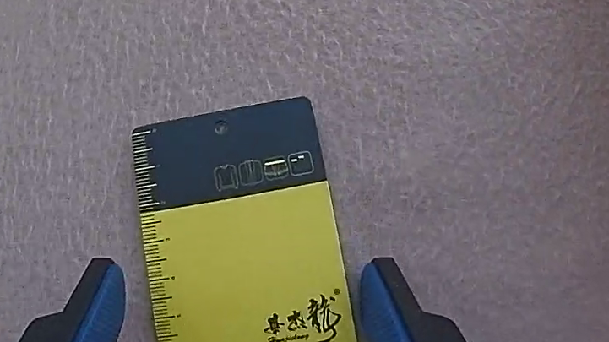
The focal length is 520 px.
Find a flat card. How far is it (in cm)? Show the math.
Pixel: (248, 293)
Edge pixels: (150, 309), (347, 275)
Apparent size = sqrt((347 - 150)^2 + (309 - 275)^2) = 200 px
Real size: about 5.0 cm
Distance = focal length * real size / apparent size = 520 * 5.0 / 200 = 13.0 cm
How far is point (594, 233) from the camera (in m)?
0.115
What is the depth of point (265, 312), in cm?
12.3
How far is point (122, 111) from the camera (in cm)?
14.6
